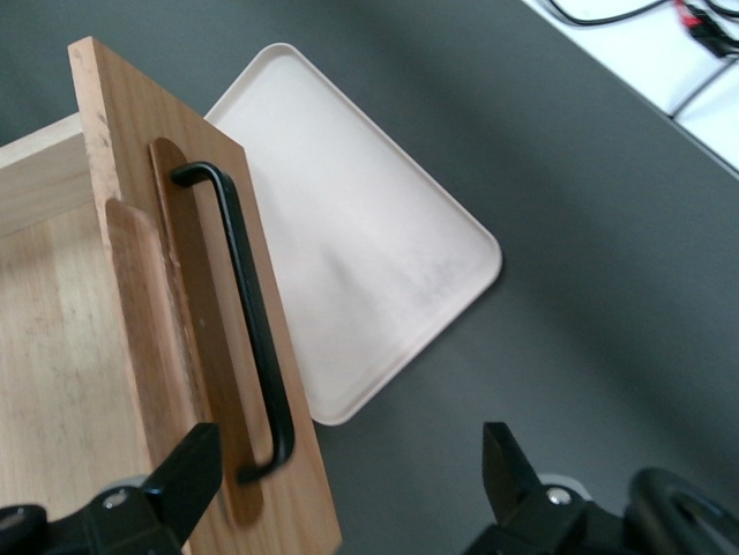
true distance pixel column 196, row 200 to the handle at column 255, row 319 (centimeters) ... 8.2
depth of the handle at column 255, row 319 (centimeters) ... 22.3
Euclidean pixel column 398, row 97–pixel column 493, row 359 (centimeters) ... 29.3
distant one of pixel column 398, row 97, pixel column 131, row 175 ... pixel column 398, row 97
